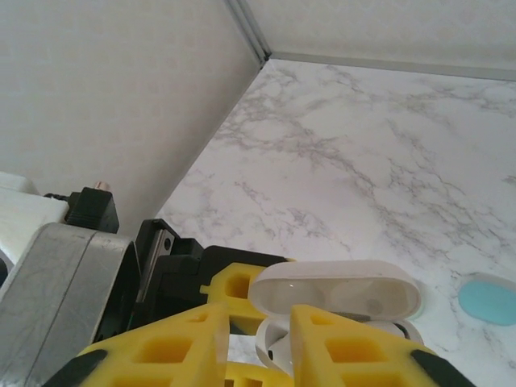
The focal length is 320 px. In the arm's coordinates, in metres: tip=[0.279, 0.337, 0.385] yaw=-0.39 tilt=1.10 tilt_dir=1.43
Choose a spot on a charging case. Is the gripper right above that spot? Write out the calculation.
Charging case: pixel (373, 293)
Where the gripper would land: (396, 384)
Gap right in the picture ≈ 0.030 m, ignoring height (the point only appears left of the landing spot because of the viewpoint)
Gap up in the picture ≈ 0.011 m
Picture right, in the arm's axes = (cos(yaw), sin(yaw)) = (cos(-0.39), sin(-0.39)) = (0.925, -0.380)
Picture up, in the arm's axes = (-sin(yaw), cos(yaw)) = (0.380, 0.925)
Move = gap right × picture right + gap up × picture up = 0.030 × (0.925, -0.380) + 0.011 × (0.380, 0.925) = (0.032, -0.001) m
New position = tip + move = (0.279, 0.337) + (0.032, -0.001) = (0.311, 0.336) m
Length of the move = √(0.032² + (-0.001)²) = 0.032 m
Lined up (within 0.02 m)? 0.032 ≥ 0.02, so no
